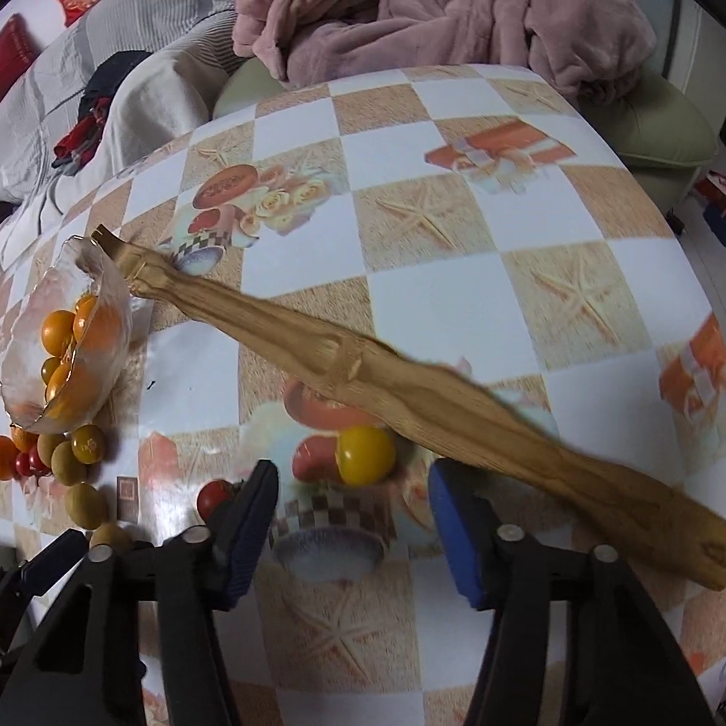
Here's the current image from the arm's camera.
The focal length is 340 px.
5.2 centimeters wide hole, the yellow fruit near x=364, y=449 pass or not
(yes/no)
yes

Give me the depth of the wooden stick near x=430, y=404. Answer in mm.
123 millimeters

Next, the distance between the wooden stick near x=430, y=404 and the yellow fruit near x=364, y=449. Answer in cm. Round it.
3 centimeters

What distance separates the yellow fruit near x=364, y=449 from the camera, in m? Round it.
0.12 meters

